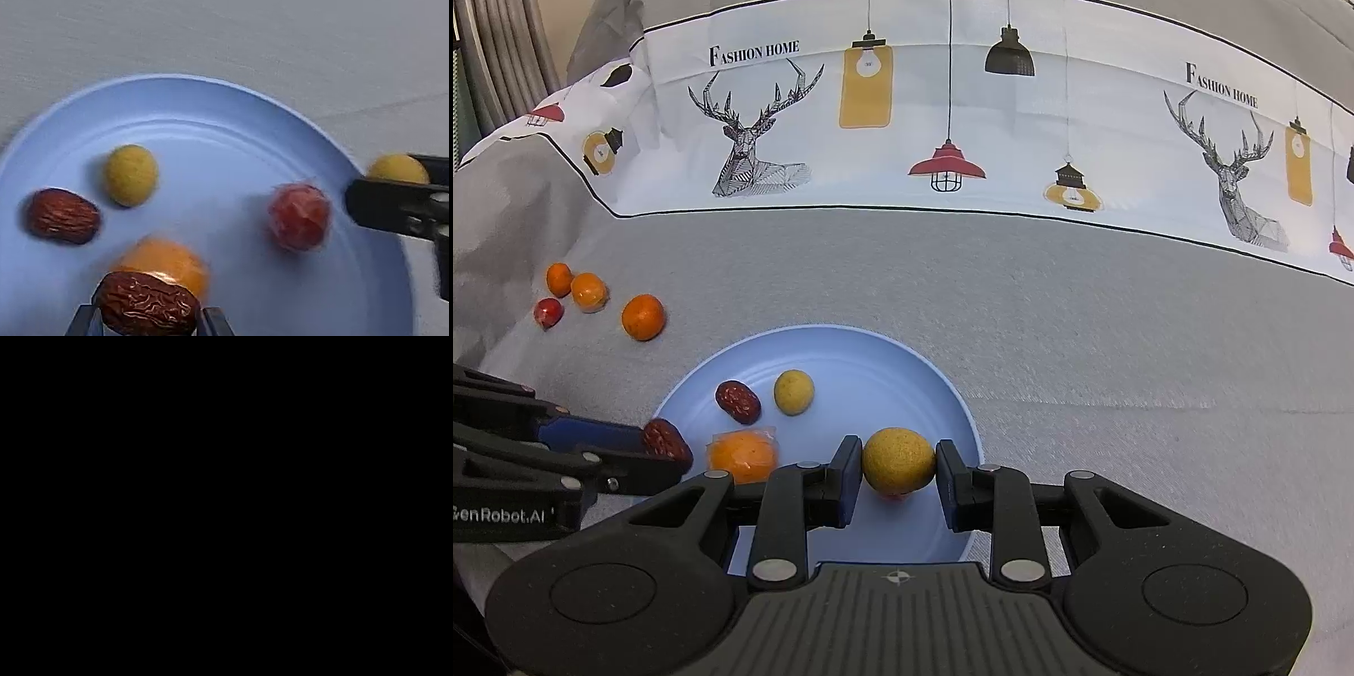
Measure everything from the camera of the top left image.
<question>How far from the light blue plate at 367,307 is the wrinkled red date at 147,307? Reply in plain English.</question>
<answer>Taking depth into account, the wrinkled red date at 147,307 and the light blue plate at 367,307 are 15.1 cm apart.</answer>
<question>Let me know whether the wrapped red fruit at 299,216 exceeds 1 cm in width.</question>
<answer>Yes.</answer>
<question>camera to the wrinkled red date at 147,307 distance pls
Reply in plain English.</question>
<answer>The depth of the wrinkled red date at 147,307 is 15.5 cm.</answer>
